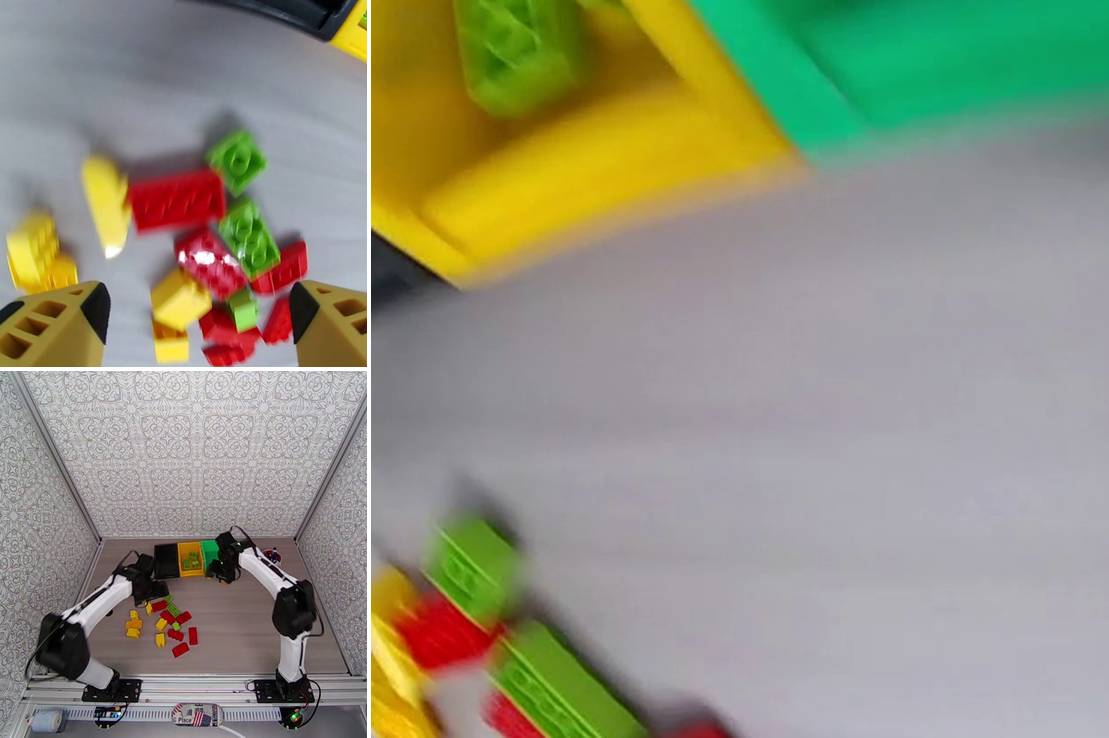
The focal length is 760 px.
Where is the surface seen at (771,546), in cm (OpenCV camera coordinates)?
(0.9, 5.4, 22.7)

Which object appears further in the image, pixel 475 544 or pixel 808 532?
pixel 475 544

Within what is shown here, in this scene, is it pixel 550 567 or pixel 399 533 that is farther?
pixel 399 533

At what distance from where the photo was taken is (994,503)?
19.0 cm

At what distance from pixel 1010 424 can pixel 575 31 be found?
0.547 ft

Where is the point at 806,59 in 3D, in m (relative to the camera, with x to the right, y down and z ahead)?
(0.011, -0.059, 0.135)

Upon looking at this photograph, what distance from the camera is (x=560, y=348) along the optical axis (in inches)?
9.76

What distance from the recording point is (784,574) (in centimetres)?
22.7

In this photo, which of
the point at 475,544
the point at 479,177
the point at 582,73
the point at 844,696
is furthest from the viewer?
the point at 475,544

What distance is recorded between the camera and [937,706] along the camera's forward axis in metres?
0.21

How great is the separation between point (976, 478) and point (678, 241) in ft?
0.35

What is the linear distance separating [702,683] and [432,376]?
0.523ft

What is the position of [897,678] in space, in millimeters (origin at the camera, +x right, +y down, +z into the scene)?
(48, 96, 218)

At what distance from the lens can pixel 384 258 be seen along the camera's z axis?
0.22 meters

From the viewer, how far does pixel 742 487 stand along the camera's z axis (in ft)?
0.74

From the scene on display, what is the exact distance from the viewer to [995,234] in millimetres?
173

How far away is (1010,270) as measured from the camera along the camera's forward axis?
0.570 ft

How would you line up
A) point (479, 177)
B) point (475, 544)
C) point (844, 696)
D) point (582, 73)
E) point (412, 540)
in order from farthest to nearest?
point (412, 540) > point (475, 544) > point (844, 696) > point (582, 73) > point (479, 177)

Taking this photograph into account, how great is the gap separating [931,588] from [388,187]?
0.635 ft

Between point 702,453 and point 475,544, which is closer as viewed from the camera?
point 702,453

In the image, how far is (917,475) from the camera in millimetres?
199

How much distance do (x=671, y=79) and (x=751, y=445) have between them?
0.356 feet

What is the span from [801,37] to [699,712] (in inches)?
9.16
